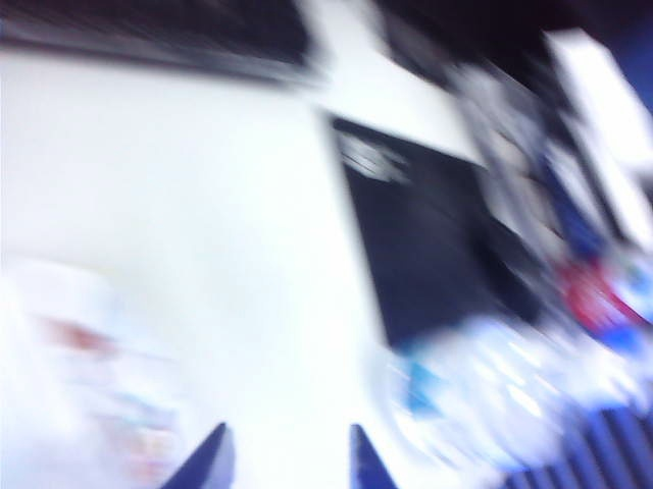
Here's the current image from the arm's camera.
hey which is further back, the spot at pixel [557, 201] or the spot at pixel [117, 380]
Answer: The spot at pixel [557, 201].
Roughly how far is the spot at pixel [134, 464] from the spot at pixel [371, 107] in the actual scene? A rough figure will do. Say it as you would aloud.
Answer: Thirty-six centimetres.
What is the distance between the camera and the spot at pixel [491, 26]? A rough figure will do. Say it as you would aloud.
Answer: Fifty-seven centimetres.
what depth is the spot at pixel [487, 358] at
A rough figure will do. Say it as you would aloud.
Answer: Twenty-nine centimetres.
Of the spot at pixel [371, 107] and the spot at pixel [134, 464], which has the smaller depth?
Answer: The spot at pixel [134, 464].
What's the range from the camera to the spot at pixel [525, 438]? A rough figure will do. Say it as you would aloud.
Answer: Twenty-seven centimetres.
